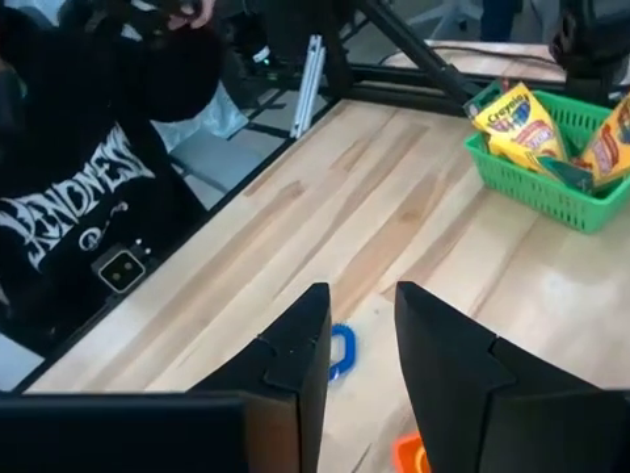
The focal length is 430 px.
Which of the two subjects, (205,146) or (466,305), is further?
(205,146)

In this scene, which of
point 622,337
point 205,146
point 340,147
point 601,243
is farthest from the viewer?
point 205,146

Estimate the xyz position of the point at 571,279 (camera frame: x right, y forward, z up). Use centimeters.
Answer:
(22.2, 35.9, -3.7)

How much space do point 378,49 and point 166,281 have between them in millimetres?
505

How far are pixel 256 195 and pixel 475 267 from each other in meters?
0.32

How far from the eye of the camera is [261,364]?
2.61 inches

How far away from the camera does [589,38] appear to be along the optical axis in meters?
0.38

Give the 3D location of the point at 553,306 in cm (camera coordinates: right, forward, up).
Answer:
(19.9, 34.9, -5.9)

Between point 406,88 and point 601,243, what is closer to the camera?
point 601,243

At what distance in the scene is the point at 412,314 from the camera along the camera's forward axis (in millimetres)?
89

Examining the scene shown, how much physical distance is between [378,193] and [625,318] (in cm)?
28.0

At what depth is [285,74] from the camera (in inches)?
31.74

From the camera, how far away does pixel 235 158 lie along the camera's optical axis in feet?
2.49

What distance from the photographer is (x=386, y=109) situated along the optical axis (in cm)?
63.5

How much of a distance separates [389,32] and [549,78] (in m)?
0.22

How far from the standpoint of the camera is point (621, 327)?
1.046 feet

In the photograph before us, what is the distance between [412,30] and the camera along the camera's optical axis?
0.54 metres
